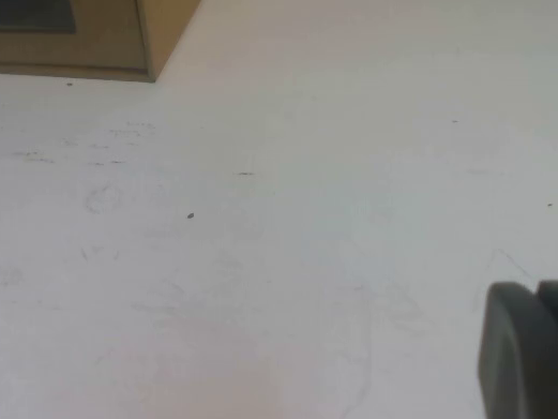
Q: Which sits in front relative to the camera, the spot at pixel 244,25 or the spot at pixel 170,147?
a. the spot at pixel 170,147 b. the spot at pixel 244,25
A: a.
Q: Does the camera see the spot at pixel 213,301 at a greater distance than the spot at pixel 193,176?
a. No b. Yes
A: a.
Q: please estimate depth for the spot at pixel 374,371
a. 8.9 cm b. 13.0 cm c. 18.9 cm d. 27.6 cm
A: d.
Q: Let me check the distance from the spot at pixel 170,147 to the spot at pixel 244,25.
a. 11.3 cm b. 18.4 cm
A: b.
Q: Going by depth from the camera, is the spot at pixel 547,309 the nearer one relative to the spot at pixel 141,312?
a. Yes b. No
A: a.
Q: How far is the spot at pixel 374,371 from the spot at pixel 193,176?
a. 36.8 cm b. 177.4 cm c. 80.7 cm d. 16.7 cm
A: d.
Q: dist the spot at pixel 213,301 to the spot at pixel 547,309?
a. 37.1 cm b. 13.3 cm c. 22.2 cm
A: c.
